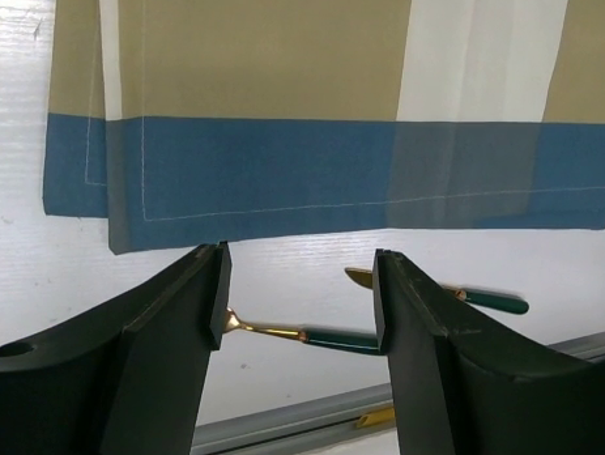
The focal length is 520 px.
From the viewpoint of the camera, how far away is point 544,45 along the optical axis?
14.67 inches

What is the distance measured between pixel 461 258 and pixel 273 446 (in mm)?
216

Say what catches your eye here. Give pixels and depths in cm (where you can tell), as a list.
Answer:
- fork [293, 334]: 38.3 cm
- matching knife [476, 300]

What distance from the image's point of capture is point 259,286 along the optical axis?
1.178 ft

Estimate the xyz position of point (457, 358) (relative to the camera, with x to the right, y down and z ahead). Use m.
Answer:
(0.022, 0.019, 0.073)

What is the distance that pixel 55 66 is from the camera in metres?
0.262

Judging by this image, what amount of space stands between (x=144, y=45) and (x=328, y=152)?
131mm

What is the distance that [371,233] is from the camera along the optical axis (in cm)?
37.8

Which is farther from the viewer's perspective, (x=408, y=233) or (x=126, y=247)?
(x=408, y=233)

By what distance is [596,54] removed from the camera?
395 millimetres

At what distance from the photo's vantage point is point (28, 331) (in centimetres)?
31.0

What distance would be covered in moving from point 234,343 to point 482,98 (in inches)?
9.93

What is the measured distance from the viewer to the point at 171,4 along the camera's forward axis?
27.1 cm

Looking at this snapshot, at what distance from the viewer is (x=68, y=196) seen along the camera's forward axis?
289 mm

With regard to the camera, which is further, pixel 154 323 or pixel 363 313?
pixel 363 313

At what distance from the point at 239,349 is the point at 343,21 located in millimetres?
233

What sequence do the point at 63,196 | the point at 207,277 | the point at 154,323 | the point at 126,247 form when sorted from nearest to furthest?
the point at 154,323 → the point at 207,277 → the point at 63,196 → the point at 126,247

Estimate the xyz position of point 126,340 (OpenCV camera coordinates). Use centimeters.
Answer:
(-2.8, 1.8, 8.3)
